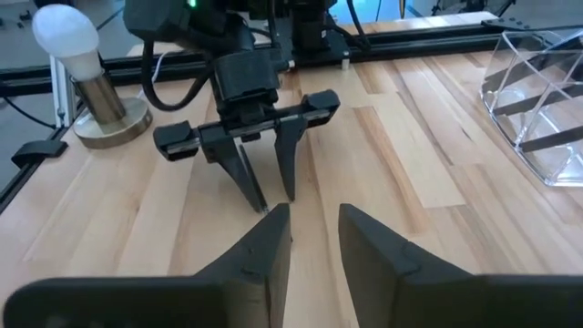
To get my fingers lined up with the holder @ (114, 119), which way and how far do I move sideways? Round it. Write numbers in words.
left: twenty-four centimetres
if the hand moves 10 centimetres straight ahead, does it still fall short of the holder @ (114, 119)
yes
